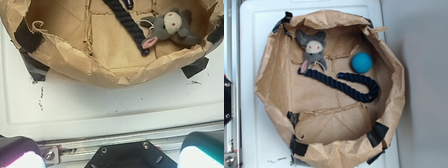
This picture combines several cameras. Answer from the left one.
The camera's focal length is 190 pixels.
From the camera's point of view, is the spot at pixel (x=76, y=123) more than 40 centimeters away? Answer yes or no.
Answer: no
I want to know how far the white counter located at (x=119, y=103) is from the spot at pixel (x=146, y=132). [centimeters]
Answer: 5.9
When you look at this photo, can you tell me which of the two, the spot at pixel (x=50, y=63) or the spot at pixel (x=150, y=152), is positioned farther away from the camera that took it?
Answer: spot at pixel (x=150, y=152)
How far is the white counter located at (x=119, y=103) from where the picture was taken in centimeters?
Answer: 28.7
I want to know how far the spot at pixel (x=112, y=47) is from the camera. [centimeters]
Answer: 29.3
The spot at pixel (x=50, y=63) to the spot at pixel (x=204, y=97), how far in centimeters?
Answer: 23.3
